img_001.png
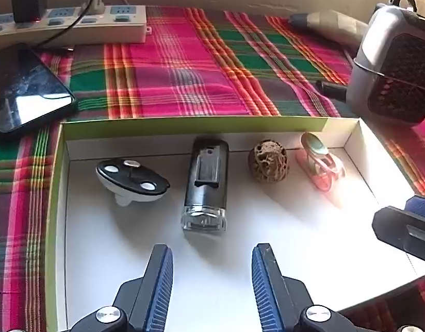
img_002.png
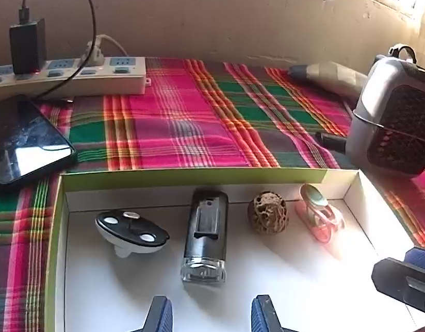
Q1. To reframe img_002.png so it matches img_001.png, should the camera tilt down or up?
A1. Down

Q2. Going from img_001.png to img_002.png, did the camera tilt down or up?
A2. Up

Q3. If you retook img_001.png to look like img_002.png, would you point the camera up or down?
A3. Up

